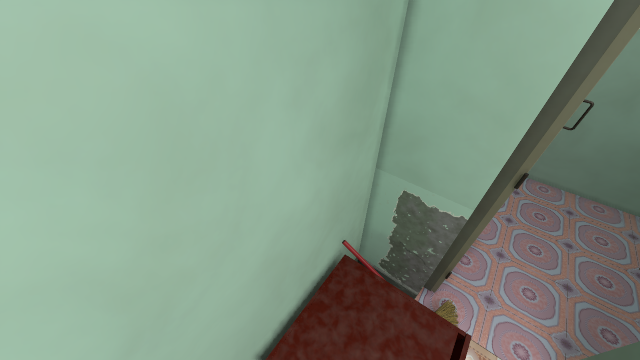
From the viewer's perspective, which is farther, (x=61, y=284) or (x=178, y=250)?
(x=178, y=250)

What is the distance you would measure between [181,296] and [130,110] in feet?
1.191

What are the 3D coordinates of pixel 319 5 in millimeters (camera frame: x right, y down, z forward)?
(-1, -317, 445)

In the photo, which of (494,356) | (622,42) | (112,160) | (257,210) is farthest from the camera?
(494,356)

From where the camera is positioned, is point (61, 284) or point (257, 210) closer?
point (61, 284)

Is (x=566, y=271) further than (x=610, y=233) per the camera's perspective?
No

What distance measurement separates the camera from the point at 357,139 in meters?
0.846

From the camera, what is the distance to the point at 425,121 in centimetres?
89.1

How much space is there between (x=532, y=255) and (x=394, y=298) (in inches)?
57.19

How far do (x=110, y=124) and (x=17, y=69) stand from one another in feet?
0.249

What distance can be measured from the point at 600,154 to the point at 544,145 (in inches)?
76.88

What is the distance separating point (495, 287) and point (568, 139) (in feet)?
4.803

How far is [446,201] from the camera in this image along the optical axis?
1.025m

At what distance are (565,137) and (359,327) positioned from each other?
239.5 cm

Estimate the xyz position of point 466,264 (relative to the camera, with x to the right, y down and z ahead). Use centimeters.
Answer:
(105.3, 60.7, 176.3)

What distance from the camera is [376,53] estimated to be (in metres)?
0.697

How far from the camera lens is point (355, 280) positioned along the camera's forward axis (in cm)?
112.4

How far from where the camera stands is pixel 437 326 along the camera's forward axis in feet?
3.237

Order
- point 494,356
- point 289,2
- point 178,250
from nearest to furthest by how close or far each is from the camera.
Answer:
point 289,2
point 178,250
point 494,356

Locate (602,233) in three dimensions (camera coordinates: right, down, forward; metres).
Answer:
(2.243, 0.425, 1.947)

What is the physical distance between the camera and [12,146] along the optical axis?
0.219 m

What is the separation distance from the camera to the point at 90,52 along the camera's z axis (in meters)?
0.234

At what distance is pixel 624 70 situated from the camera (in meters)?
1.680
